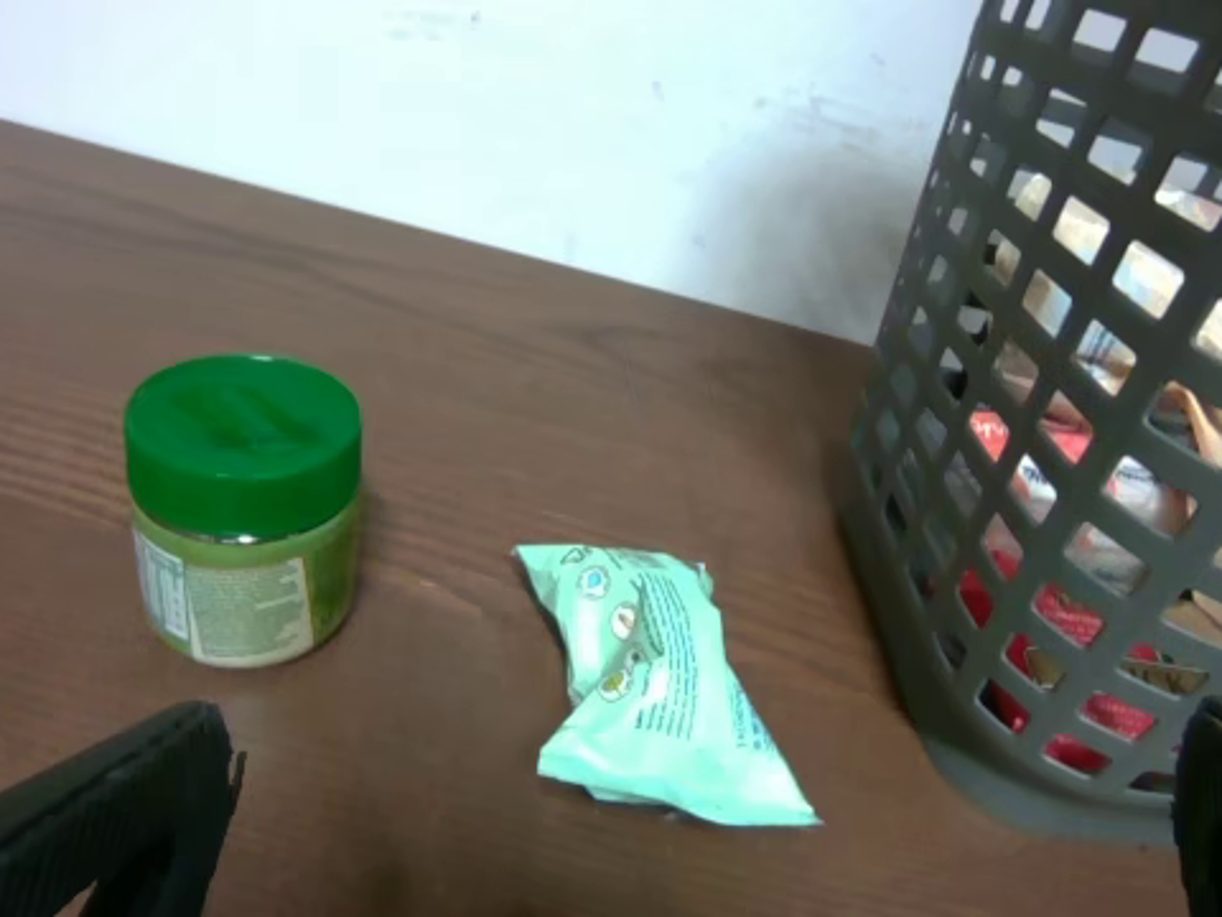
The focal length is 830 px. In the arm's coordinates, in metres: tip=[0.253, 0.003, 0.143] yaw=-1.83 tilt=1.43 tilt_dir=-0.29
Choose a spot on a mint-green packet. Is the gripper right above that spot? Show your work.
Mint-green packet: pixel (660, 739)
Going straight down, the gripper lands: below the picture
Error right in the picture ≈ 0.037 m
Error up in the picture ≈ 0.093 m
Picture right, in the arm's axes = (cos(yaw), sin(yaw)) = (cos(-1.83), sin(-1.83)) = (-0.256, -0.967)
Picture up, in the arm's axes = (-sin(yaw), cos(yaw)) = (0.967, -0.256)
Move = error right × picture right + error up × picture up = 0.037 × (-0.256, -0.967) + 0.093 × (0.967, -0.256) = (0.080, -0.060) m
New position = tip + move = (0.253, 0.003) + (0.080, -0.060) = (0.333, -0.057) m
Distance to move = √(0.080² + (-0.060)²) = 0.100 m
Lined up (within 0.02 m)? 0.100 ≥ 0.02, so no
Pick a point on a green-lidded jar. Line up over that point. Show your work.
Green-lidded jar: pixel (243, 421)
Going straight down, the gripper lands: below the picture
Error right in the picture ≈ -0.101 m
Error up in the picture ≈ 0.146 m
Picture right, in the arm's axes = (cos(yaw), sin(yaw)) = (cos(-1.83), sin(-1.83)) = (-0.256, -0.967)
Picture up, in the arm's axes = (-sin(yaw), cos(yaw)) = (0.967, -0.256)
Move = error right × picture right + error up × picture up = -0.101 × (-0.256, -0.967) + 0.146 × (0.967, -0.256) = (0.167, 0.060) m
New position = tip + move = (0.253, 0.003) + (0.167, 0.060) = (0.420, 0.063) m
Distance to move = √(0.167² + 0.060²) = 0.177 m
Lined up to begin with (within 0.02 m)? 0.177 ≥ 0.02, so no
